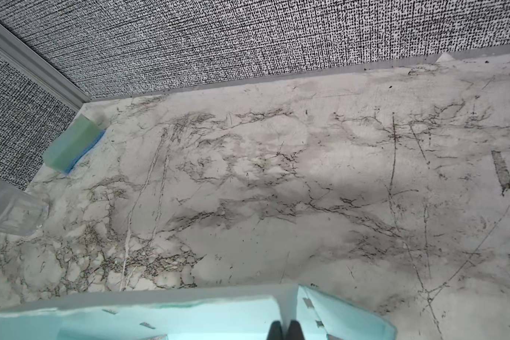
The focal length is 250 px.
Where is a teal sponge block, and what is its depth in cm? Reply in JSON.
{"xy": [82, 135], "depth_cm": 48.9}
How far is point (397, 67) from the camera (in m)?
0.332
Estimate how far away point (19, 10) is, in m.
0.472
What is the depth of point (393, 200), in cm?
25.8
